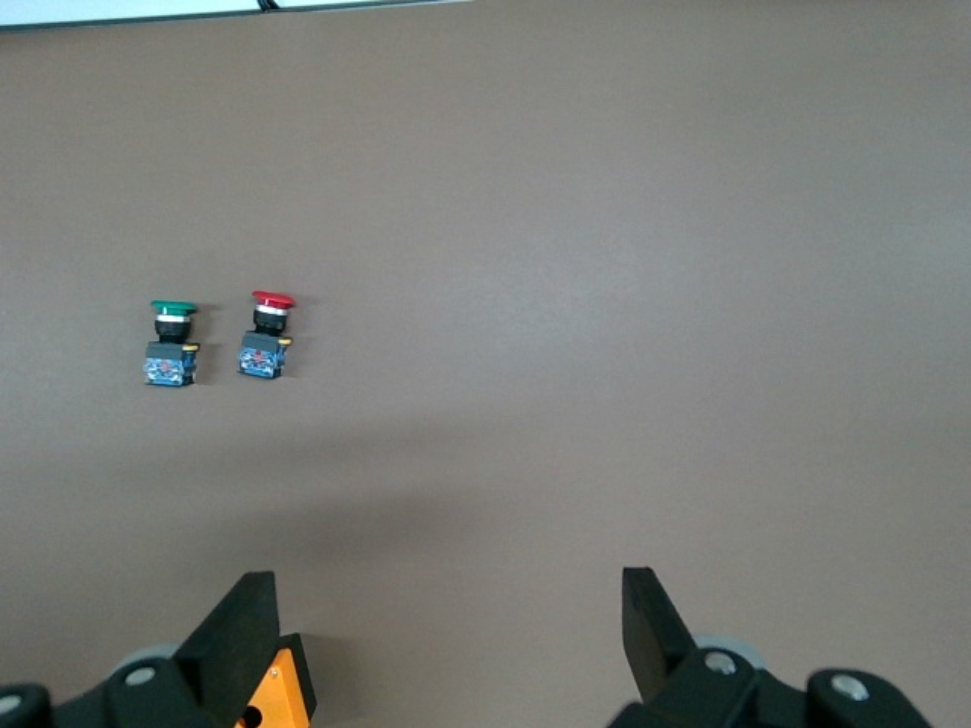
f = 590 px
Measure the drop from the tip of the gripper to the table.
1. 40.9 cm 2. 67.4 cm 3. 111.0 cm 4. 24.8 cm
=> 1
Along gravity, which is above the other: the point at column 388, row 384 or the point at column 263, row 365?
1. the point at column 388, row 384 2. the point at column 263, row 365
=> 2
